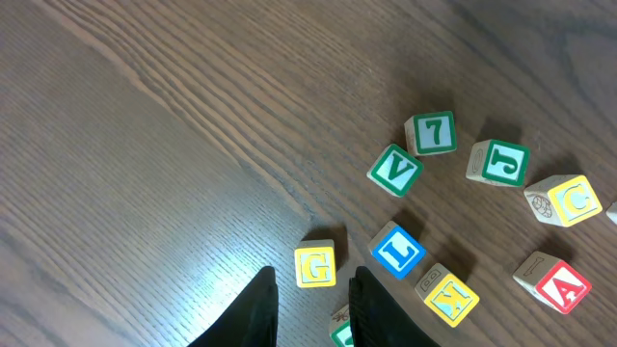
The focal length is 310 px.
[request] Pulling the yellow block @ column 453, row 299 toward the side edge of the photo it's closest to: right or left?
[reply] right
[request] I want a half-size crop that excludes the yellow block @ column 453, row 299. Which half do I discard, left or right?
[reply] right
